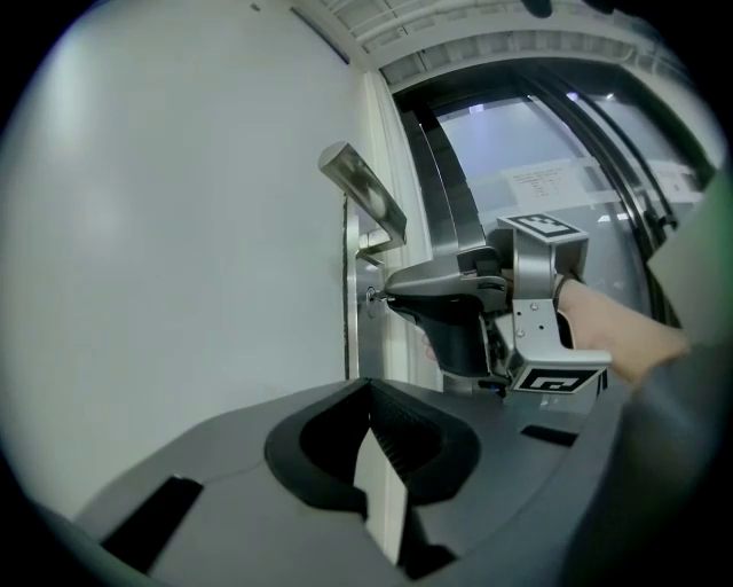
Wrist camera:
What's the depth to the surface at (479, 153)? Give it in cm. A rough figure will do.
56
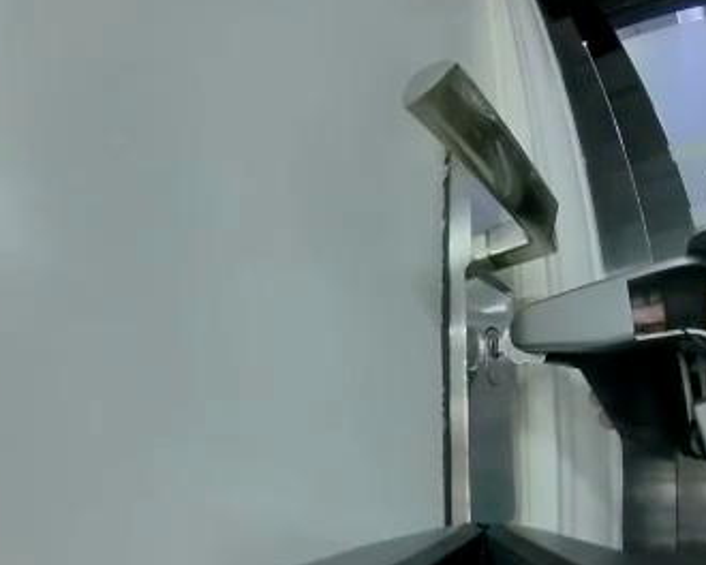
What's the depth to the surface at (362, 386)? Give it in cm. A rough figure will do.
14
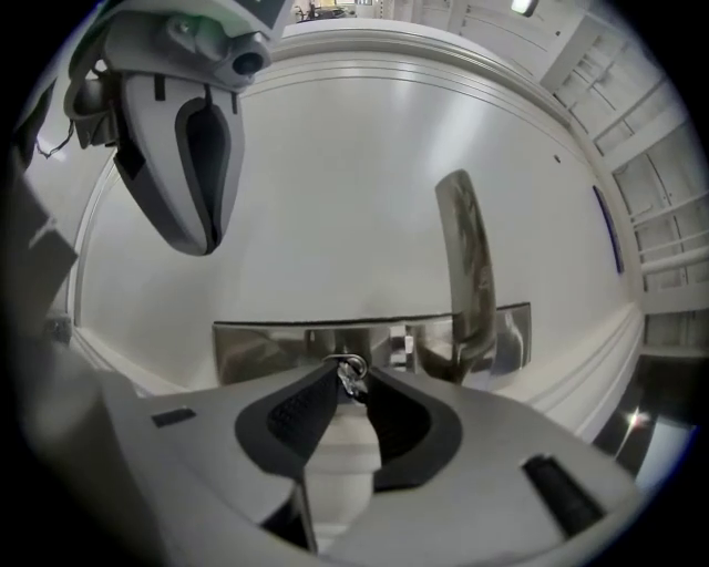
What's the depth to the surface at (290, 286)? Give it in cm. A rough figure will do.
14
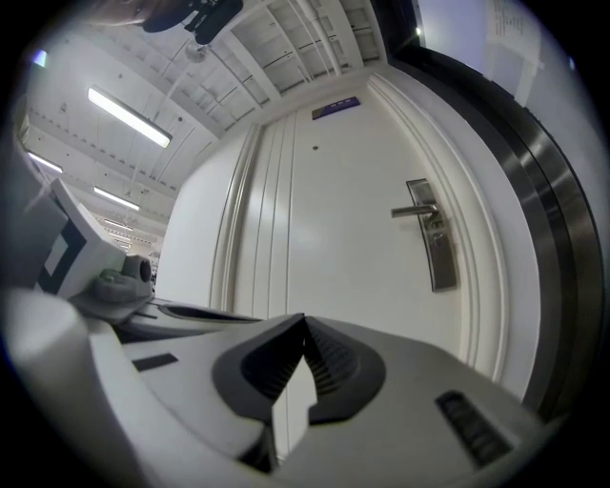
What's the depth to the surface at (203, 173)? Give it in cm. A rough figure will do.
113
